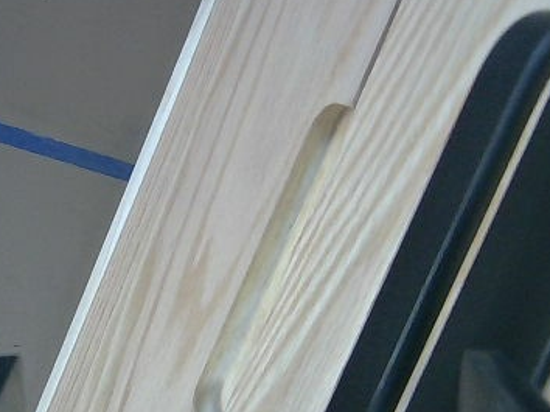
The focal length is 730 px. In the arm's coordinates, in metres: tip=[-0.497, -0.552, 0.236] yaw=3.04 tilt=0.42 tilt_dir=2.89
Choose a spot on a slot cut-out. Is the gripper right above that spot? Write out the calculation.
Slot cut-out: pixel (269, 280)
Going straight down, the gripper lands at: (33, 165)
Offset right in the picture: about 0.050 m
Offset up in the picture: about -0.014 m
Picture right, in the arm's axes = (cos(yaw), sin(yaw)) = (cos(3.04), sin(3.04)) = (-0.995, 0.101)
Picture up, in the arm's axes = (-sin(yaw), cos(yaw)) = (-0.101, -0.995)
Move = offset right * picture right + offset up * picture up = 0.050 * (-0.995, 0.101) + (-0.014) * (-0.101, -0.995) = (-0.048, 0.019) m
Target = tip + move = (-0.497, -0.552) + (-0.048, 0.019) = (-0.545, -0.533) m
Distance to move = sqrt((-0.048)^2 + 0.019^2) = 0.052 m
Lined up (within 0.02 m)? 0.052 >= 0.02, so no
